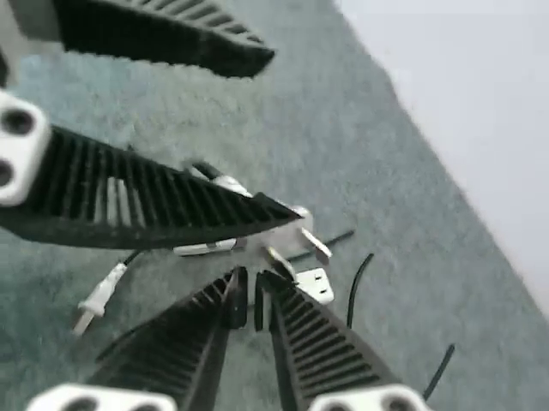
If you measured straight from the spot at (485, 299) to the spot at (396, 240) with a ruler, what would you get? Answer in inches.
~4.9 inches

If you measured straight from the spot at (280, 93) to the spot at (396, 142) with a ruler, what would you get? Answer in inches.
~6.3 inches

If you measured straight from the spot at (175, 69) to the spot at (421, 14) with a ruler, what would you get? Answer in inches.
~11.9 inches

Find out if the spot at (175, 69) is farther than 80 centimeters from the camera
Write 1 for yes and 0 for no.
0

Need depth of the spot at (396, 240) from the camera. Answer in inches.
16.4 inches or so.

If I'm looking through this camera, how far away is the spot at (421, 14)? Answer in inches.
18.6 inches.

